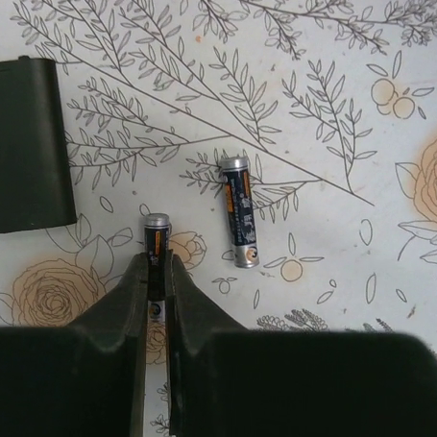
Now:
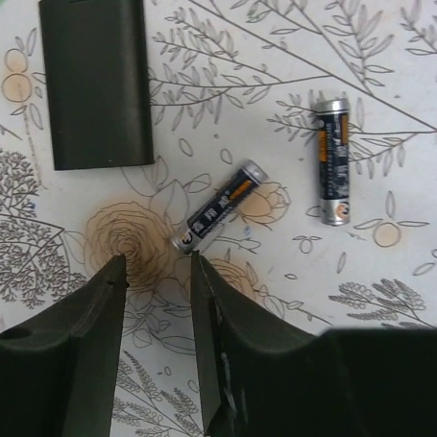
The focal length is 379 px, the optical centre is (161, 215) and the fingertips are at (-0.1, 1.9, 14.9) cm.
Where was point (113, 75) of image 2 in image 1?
[31, 140]
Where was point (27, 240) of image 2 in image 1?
out of view
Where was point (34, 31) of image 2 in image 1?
out of view
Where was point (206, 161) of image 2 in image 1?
[126, 216]
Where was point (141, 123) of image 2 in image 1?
[61, 185]
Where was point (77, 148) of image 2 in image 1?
out of view
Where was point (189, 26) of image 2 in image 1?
[101, 93]
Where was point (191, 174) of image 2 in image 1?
[114, 229]
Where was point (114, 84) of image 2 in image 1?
[32, 148]
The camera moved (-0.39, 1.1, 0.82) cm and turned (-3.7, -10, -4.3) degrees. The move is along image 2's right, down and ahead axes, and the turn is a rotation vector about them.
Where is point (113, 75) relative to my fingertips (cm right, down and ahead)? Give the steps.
In image 1: (31, 140)
Lens distortion: small
With the camera's turn undone = (31, 140) rotated by (3.7, 10, 4.3) degrees = (107, 111)
Shift in y = 111 - 75 = 36 px
Pixels from centre = 111 - 215 = -104 px
Depth = (focal length * move down - pixels from centre * move ahead) / shift = (379 * 1.1 - (-104) * 0.82) / 36 = (416.9 - (-85.28)) / 36 = 502.18 / 36 = 13.9 cm
Right of the camera = (x - centre x) * depth / focal length = (113 - 161) * 13.9 / 379 = -1.8 cm
Down from the camera = (y - centre y) * depth / focal length = (75 - 215) * 13.9 / 379 = -5.1 cm
From the fingertips = (right, down, depth) - fingertips = (-1.8, -5.1, 13.9) - (-0.1, 1.9, 14.9) = (-1.7, -7.0, -1.0) cm
Between the fingers? no
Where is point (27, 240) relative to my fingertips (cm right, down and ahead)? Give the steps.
In image 1: out of view, so can't triangulate
Estimated depth: about 16.4 cm
Right of the camera = (x - centre x) * depth / focal length = (27 - 161) * 16.4 / 379 = -5.8 cm
Down from the camera = (y - centre y) * depth / focal length = (240 - 215) * 16.4 / 379 = 1.1 cm
From the fingertips = (right, down, depth) - fingertips = (-5.8, 1.1, 16.4) - (-0.1, 1.9, 14.9) = (-5.7, -0.8, 1.5) cm
Between the fingers? no
